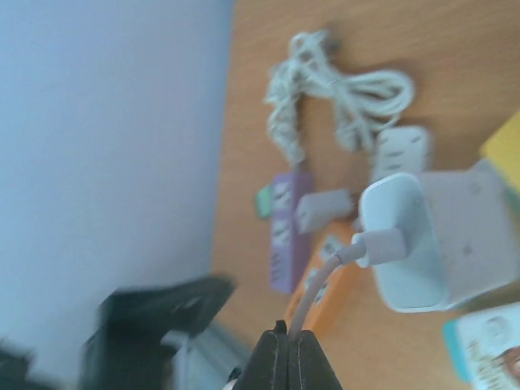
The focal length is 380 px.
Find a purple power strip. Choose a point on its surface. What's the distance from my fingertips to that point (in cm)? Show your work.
Where the fingertips would meet: pixel (289, 349), depth ≈ 9.5 cm
Purple power strip: pixel (290, 247), depth ≈ 48.3 cm
Ahead = object depth - fingertip depth = 48.3 - 9.5 = 38.8 cm
Right of the fingertips ≈ 0.5 cm
Down from the fingertips ≈ 0.6 cm
Straight-line distance = √(ahead² + right² + down²) = √(38.8² + 0.5² + 0.6²) = 38.8 cm
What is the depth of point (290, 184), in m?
0.486
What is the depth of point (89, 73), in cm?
62.1
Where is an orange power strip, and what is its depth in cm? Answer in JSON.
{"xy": [332, 296], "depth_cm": 42.5}
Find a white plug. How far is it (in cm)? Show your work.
Location: (318, 209)
Edges: (295, 216), (353, 202)
Size in pixels = √((353 - 295)² + (216 - 202)²) = 60 px
True size ≈ 6.7 cm
Distance = focal length · true size / size in pixels = 380 · 6.7 / 60 = 42.4 cm
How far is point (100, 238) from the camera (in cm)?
67.3
